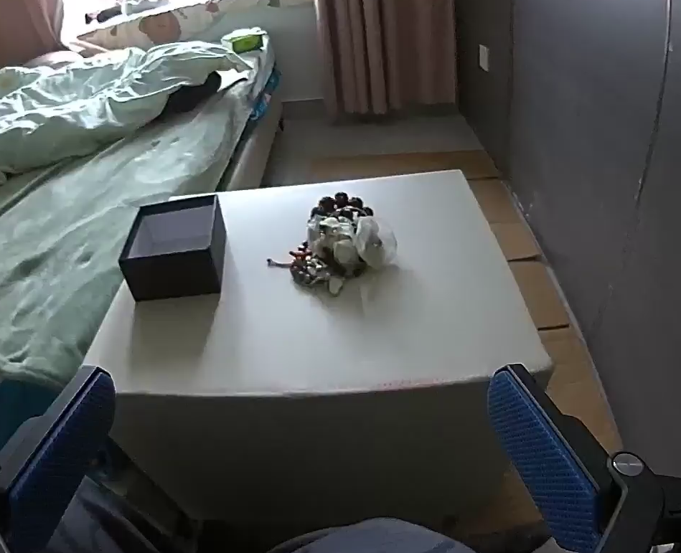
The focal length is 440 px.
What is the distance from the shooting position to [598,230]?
2.594ft

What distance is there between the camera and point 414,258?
0.469 metres

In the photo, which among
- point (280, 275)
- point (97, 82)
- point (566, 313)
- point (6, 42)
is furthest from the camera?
point (6, 42)

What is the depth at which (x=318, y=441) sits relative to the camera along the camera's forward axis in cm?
39.3

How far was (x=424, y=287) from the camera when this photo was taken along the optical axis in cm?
43.4

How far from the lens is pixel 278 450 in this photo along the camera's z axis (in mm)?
406

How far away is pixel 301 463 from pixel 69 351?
270 millimetres

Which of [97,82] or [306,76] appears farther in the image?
[306,76]

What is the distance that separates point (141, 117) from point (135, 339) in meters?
0.682

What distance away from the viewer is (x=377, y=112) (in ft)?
5.995

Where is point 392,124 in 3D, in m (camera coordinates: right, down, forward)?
(0.233, -0.655, 1.839)

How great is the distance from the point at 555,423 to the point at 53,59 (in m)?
2.113

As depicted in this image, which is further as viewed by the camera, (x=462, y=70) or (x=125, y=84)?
(x=462, y=70)

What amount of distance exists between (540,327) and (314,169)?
39.20 inches

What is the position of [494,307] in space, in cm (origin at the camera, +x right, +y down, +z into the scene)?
(14.4, 3.0, 39.8)

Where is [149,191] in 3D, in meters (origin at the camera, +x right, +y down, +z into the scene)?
(-0.306, -0.135, 0.655)

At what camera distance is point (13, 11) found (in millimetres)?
1401

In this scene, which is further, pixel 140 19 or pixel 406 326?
pixel 140 19

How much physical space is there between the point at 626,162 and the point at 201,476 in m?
0.821

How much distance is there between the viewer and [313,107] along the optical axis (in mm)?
1949

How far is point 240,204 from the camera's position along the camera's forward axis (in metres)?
0.591

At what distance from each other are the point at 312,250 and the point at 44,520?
1.350 ft

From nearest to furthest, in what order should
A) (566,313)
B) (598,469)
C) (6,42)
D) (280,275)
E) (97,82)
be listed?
(598,469) → (280,275) → (566,313) → (97,82) → (6,42)
